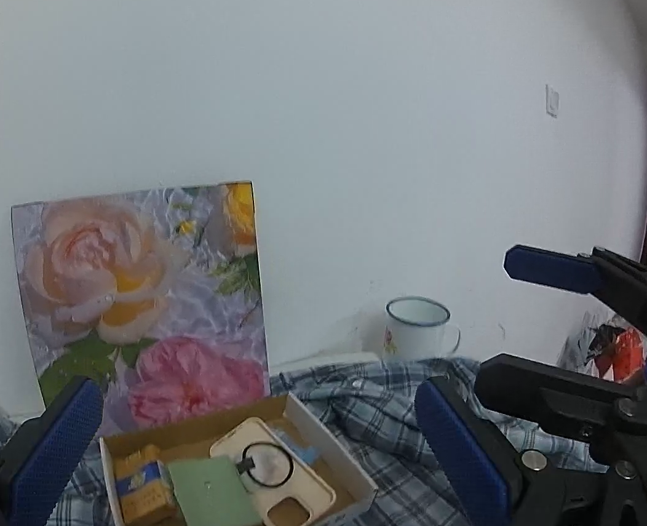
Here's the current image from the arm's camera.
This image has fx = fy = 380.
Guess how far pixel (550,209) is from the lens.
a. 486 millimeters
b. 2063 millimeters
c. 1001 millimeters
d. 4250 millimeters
c
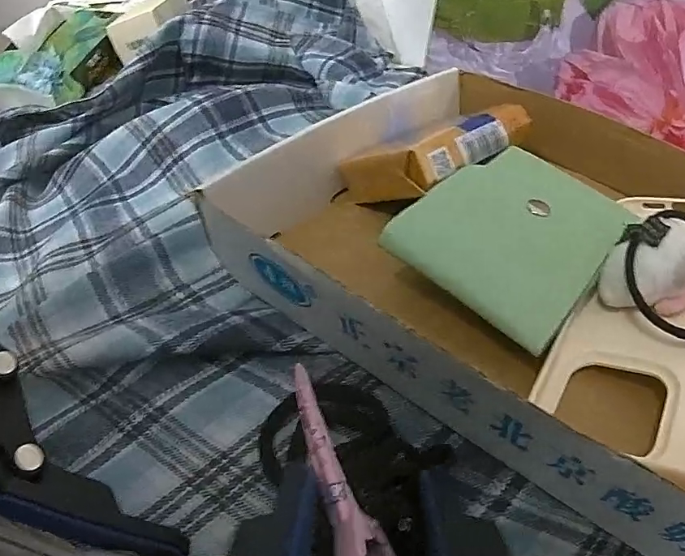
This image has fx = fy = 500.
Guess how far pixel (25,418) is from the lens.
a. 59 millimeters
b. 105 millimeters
b
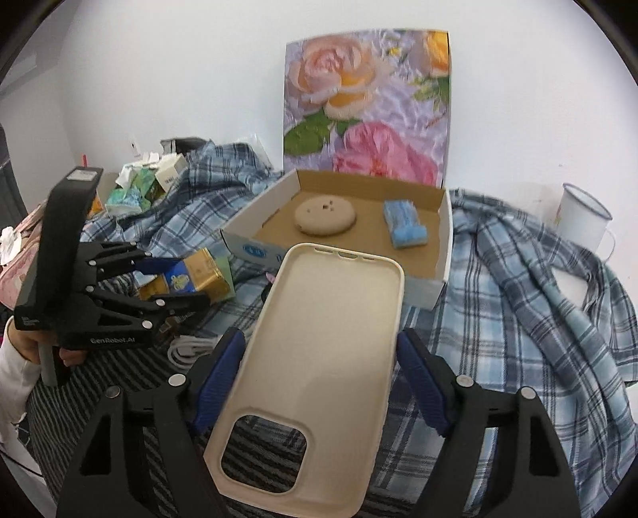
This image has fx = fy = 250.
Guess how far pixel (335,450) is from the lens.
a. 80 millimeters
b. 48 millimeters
a
